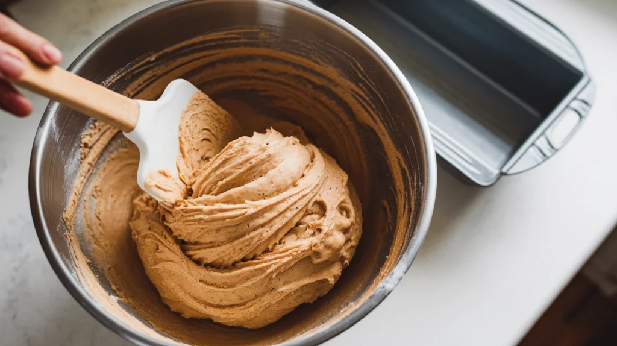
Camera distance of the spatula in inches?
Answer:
14.4
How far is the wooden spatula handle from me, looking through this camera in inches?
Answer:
13.4
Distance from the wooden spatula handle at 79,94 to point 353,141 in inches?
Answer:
7.3
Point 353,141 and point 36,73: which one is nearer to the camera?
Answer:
point 36,73
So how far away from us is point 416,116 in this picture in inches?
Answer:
14.4
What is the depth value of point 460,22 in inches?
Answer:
19.8
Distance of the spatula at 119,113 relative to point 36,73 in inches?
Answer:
2.1
